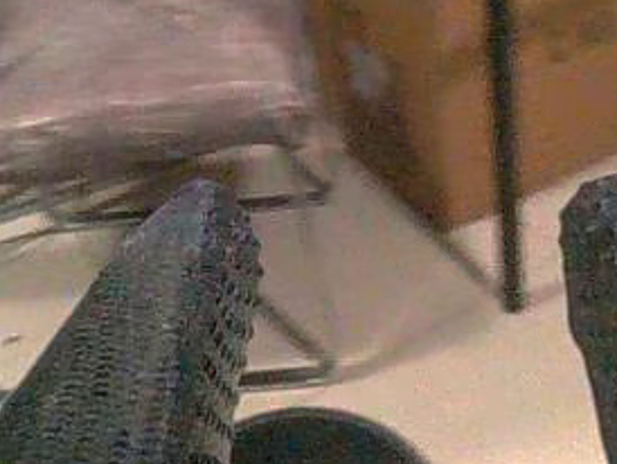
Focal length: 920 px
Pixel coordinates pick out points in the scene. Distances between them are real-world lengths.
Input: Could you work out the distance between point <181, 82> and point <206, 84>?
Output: approx. 2.9 centimeters
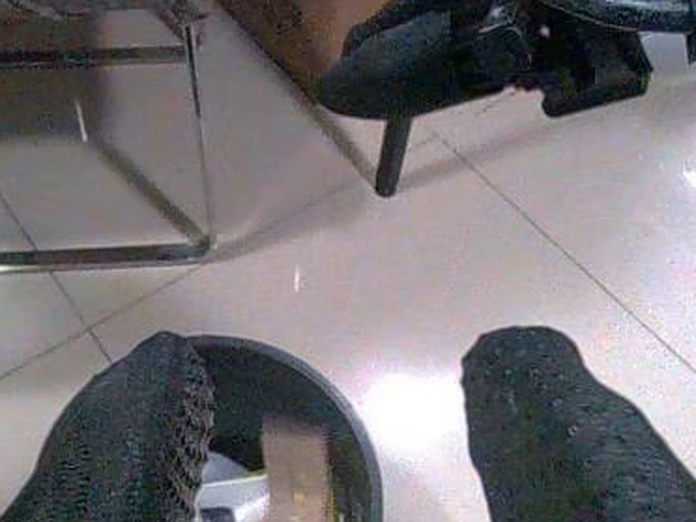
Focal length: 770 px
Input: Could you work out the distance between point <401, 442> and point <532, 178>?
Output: approx. 40.9 centimeters
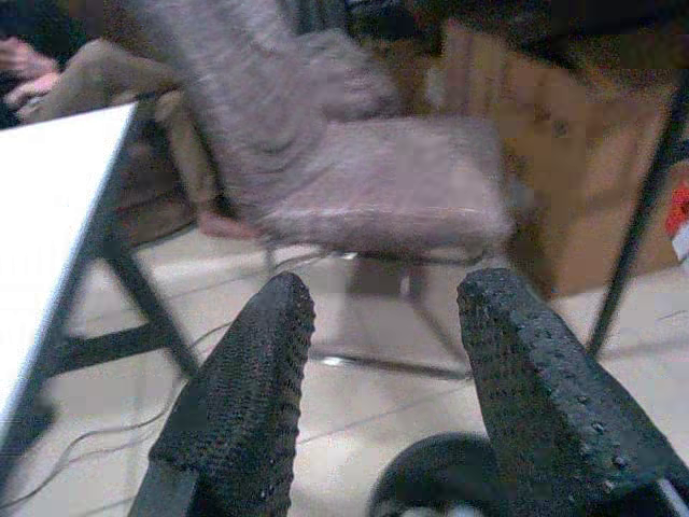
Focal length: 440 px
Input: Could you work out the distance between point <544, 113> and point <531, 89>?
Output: approx. 6.2 centimeters
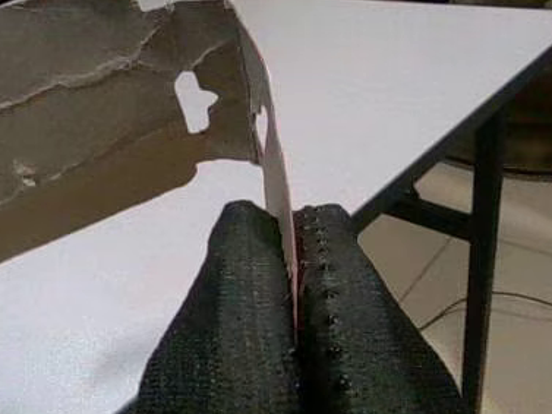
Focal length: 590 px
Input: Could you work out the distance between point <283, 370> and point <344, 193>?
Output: approx. 30.4 centimeters
